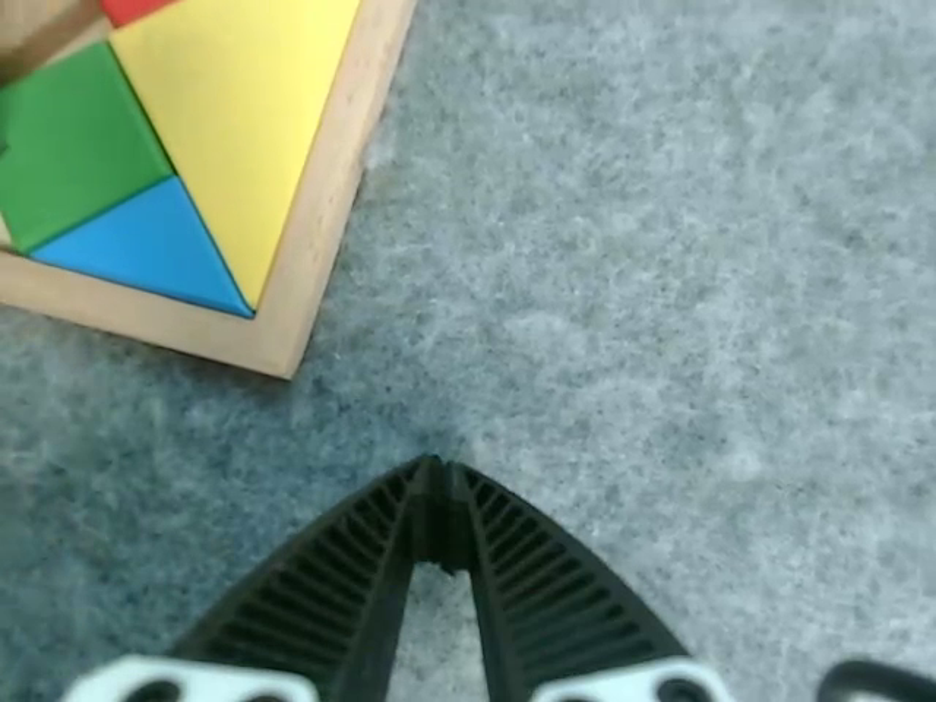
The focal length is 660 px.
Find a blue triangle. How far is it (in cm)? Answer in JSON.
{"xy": [151, 242], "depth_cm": 12.9}
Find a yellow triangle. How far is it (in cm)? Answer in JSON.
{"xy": [231, 79], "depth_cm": 13.5}
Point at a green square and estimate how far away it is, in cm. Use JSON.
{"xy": [82, 152], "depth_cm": 13.1}
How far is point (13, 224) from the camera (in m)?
0.129
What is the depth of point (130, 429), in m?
0.131
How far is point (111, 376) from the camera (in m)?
0.133
